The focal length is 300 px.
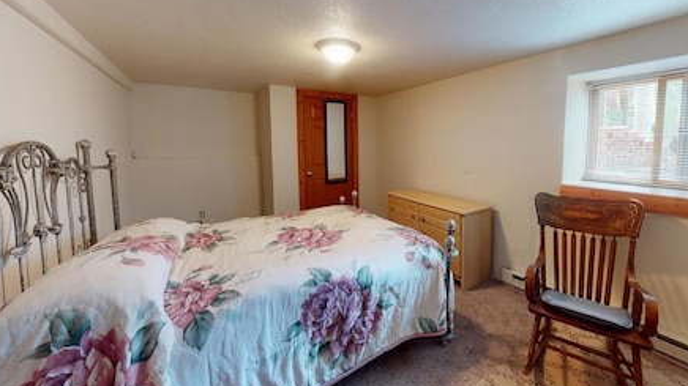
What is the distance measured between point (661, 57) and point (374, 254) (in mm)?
2158

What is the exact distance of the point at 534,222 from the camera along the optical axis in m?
2.41

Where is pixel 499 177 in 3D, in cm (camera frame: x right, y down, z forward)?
(152, -16, 267)

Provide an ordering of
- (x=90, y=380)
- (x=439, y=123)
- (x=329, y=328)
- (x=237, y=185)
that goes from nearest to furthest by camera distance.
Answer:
(x=90, y=380) → (x=329, y=328) → (x=439, y=123) → (x=237, y=185)

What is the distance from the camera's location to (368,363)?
6.27 ft

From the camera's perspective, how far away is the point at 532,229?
2433mm

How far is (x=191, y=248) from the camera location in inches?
84.3

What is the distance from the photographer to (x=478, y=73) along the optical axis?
2.71 metres

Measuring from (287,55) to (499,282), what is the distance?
9.20 ft

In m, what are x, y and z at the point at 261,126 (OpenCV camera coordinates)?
(-1.03, -0.94, 4.22)

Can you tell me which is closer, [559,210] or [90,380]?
[90,380]

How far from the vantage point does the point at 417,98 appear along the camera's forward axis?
11.7ft

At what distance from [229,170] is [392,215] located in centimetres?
224

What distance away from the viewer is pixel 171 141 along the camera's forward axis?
12.9 ft

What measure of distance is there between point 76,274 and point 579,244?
8.59ft

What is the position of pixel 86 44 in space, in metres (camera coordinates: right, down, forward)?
(-1.70, -1.04, 2.25)

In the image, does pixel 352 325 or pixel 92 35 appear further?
pixel 92 35

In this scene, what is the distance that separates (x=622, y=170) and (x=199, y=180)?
4447 millimetres

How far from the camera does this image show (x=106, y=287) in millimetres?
1249

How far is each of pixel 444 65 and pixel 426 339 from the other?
2276mm

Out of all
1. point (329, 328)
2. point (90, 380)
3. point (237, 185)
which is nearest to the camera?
point (90, 380)

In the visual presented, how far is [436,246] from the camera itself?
2.03 metres

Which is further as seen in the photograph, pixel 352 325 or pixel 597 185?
pixel 597 185
